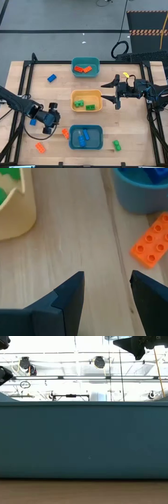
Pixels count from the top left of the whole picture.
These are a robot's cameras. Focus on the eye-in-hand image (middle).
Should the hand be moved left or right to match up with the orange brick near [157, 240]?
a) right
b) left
a) right
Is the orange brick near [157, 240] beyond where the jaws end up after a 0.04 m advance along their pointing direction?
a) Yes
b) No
a) Yes
